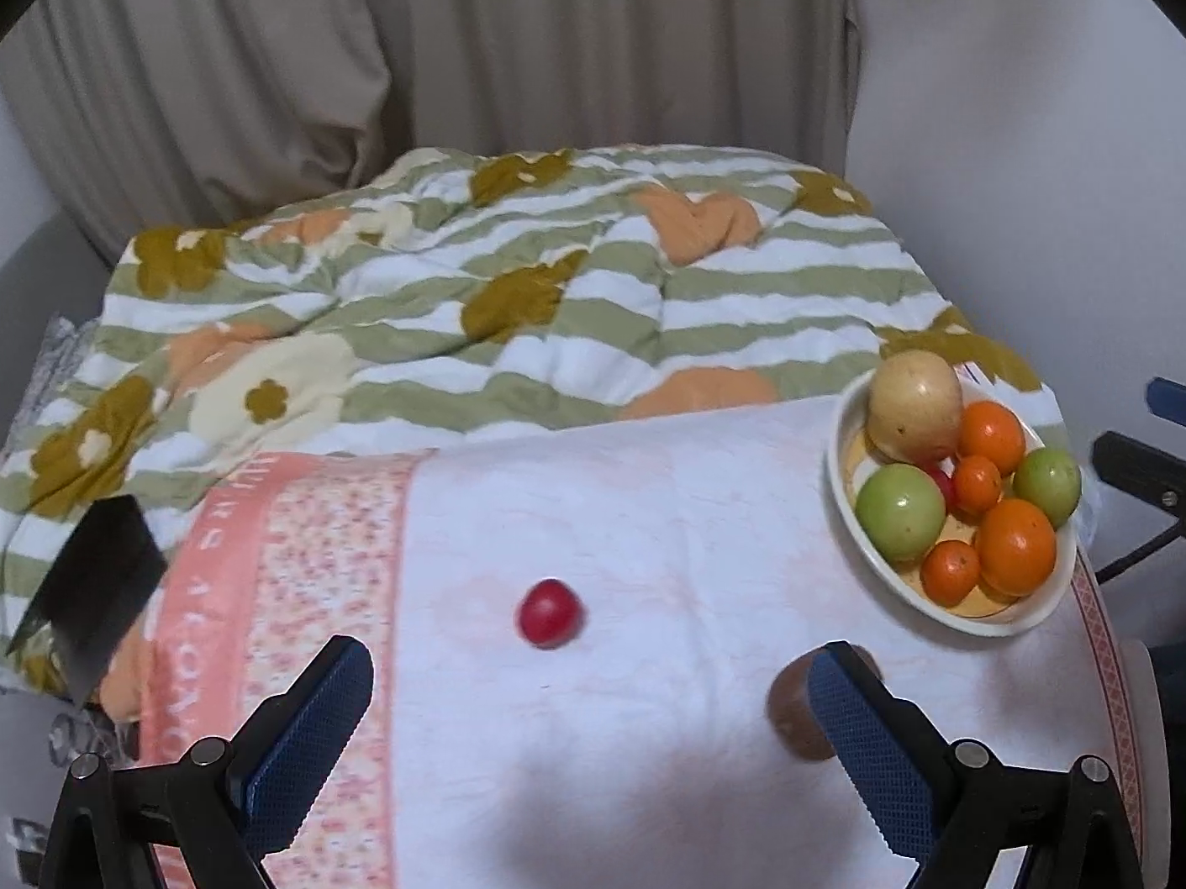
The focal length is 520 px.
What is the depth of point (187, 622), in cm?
26.5
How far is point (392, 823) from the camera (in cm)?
21.5
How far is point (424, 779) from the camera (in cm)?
22.8
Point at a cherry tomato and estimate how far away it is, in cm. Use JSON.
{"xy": [548, 613], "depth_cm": 25.3}
